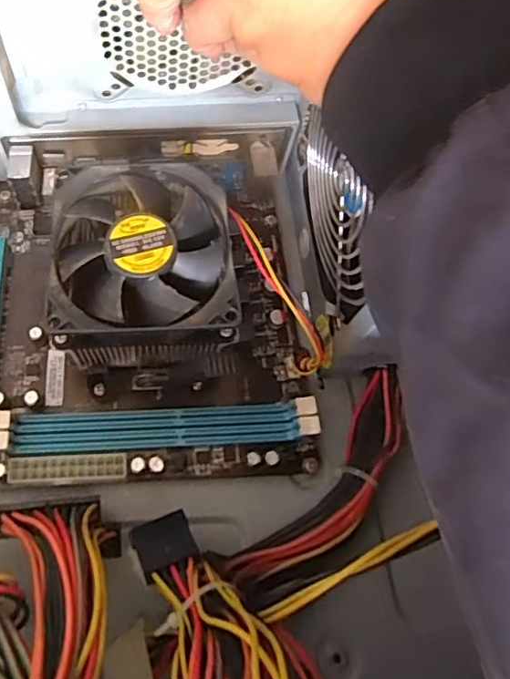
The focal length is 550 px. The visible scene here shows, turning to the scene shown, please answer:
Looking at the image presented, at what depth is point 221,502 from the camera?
28.3 centimetres

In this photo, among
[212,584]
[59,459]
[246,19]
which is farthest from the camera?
[59,459]

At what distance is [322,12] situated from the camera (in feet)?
0.494

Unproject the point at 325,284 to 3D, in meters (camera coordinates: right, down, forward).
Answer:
(0.032, -0.032, 0.291)

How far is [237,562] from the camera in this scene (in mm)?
253

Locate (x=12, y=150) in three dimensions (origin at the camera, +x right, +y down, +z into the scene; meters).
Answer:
(-0.133, -0.103, 0.268)

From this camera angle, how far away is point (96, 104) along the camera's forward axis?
0.271 meters

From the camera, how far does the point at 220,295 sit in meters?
0.230

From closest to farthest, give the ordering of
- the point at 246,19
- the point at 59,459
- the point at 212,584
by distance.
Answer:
the point at 246,19, the point at 212,584, the point at 59,459

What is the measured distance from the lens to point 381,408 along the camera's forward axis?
28.9 centimetres

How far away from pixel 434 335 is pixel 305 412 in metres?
0.171

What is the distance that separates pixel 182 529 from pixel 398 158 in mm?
171

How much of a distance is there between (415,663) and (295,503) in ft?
0.230

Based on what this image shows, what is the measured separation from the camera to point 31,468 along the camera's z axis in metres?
0.256

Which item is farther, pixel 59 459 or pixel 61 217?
pixel 59 459

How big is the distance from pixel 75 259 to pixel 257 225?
0.126 meters

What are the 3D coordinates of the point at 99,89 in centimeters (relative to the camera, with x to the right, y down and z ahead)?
(-8.2, -13.2, 26.0)

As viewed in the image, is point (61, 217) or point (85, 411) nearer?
point (61, 217)

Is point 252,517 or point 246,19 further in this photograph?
point 252,517

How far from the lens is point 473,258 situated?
0.101 m

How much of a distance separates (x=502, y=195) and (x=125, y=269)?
0.532 feet

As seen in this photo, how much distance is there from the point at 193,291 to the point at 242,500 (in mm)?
105

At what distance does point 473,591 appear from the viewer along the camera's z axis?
0.109 m
